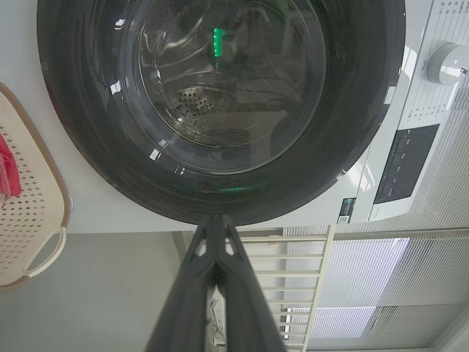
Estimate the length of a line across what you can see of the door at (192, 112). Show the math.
Actual size ≈ 47.0 cm
Edge pixels: (56, 112), (385, 112)
Apparent size = 385 - 56 = 329 px
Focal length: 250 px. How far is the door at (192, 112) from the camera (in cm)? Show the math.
Depth = focal length × actual size / apparent size = 250 × 47.0 / 329 = 35.7 cm
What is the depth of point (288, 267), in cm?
152.0
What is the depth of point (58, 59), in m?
0.33
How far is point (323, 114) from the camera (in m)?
0.37
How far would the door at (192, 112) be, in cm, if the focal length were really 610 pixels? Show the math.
Depth = focal length × actual size / apparent size = 610 × 47.0 / 329 = 87.1 cm
